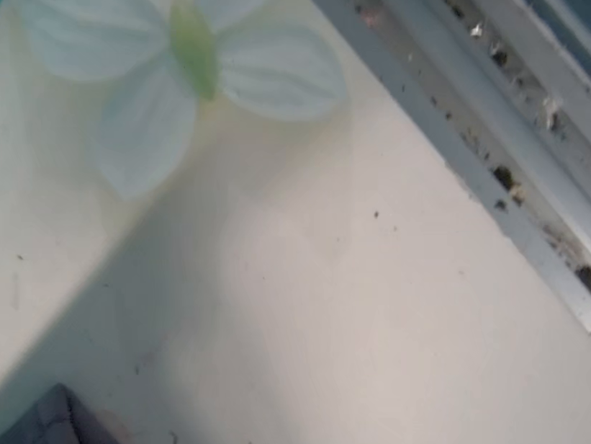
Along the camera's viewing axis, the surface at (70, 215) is 159 mm out.
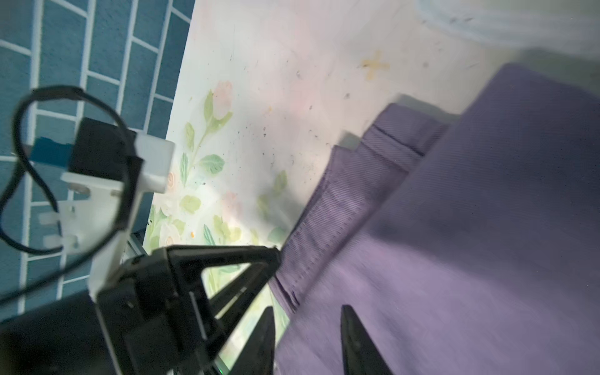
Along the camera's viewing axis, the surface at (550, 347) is 103 mm out.
